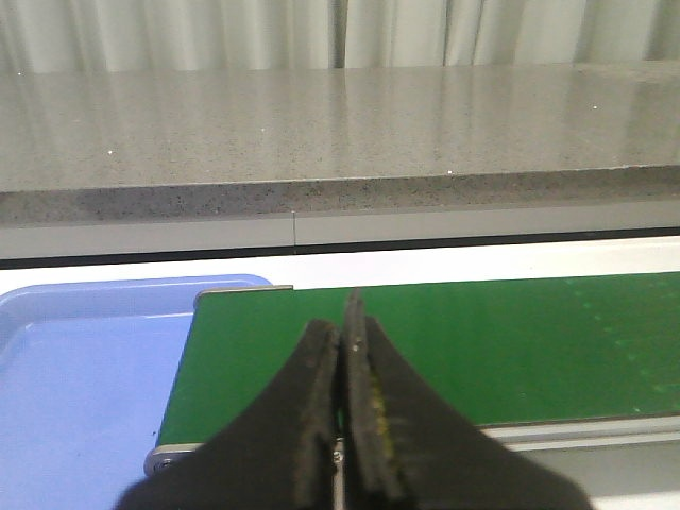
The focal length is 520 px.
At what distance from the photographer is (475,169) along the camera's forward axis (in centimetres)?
60.2

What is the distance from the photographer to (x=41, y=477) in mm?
354

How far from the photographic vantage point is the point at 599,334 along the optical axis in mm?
378

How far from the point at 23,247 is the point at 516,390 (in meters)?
0.53

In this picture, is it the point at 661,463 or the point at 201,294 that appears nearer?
the point at 661,463

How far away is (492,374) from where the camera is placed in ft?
1.12

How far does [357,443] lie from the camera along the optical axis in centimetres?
7.6

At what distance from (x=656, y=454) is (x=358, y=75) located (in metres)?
0.85

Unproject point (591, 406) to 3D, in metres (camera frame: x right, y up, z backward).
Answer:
(0.151, -0.104, -0.319)

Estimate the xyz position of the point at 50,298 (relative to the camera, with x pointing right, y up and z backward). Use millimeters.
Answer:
(-270, -60, -493)

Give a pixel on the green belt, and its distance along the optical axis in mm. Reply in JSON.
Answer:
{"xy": [531, 340], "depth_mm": 372}

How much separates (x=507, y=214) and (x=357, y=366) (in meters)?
0.56

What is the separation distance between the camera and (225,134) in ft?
2.34

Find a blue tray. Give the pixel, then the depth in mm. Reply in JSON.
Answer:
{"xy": [74, 361], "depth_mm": 452}

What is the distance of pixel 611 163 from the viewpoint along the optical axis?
2.031ft

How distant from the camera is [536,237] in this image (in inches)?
25.43

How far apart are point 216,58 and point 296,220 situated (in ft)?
2.06

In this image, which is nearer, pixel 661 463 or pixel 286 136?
pixel 661 463

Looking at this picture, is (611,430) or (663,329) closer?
(611,430)
